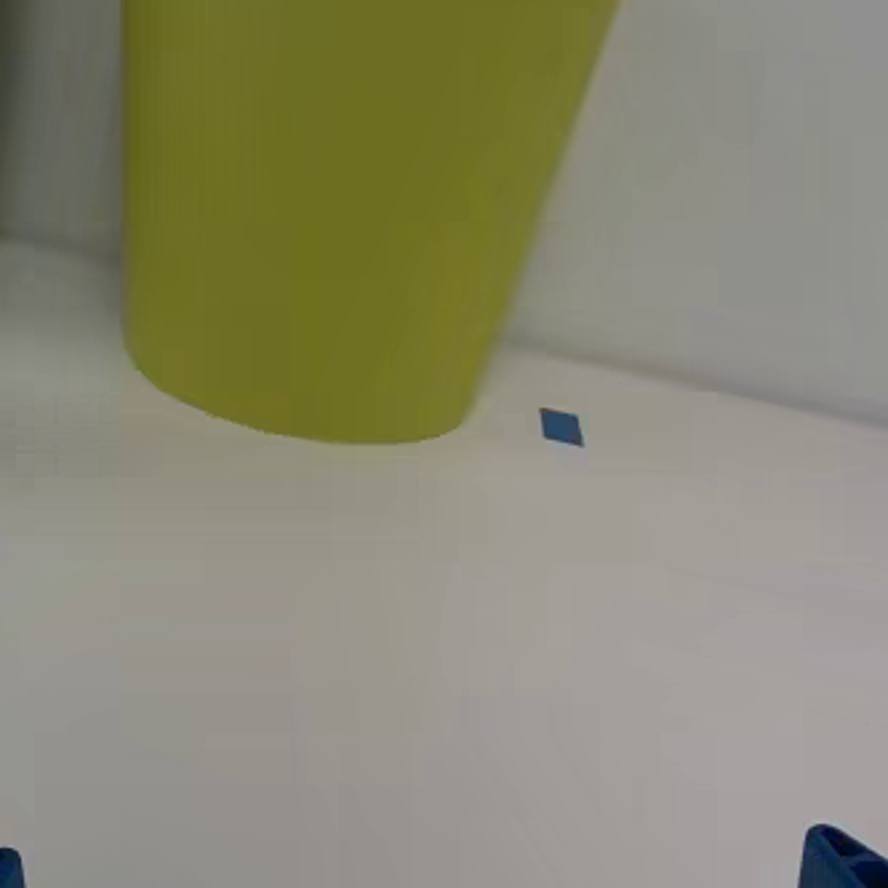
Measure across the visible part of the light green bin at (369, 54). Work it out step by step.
Real size ≈ 17.4 cm
Opposite edges: (124, 77), (593, 77)
Size in pixels = 593 − 124 = 469 px
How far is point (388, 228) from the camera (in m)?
0.372
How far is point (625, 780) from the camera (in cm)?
27.9
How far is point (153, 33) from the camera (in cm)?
36.1
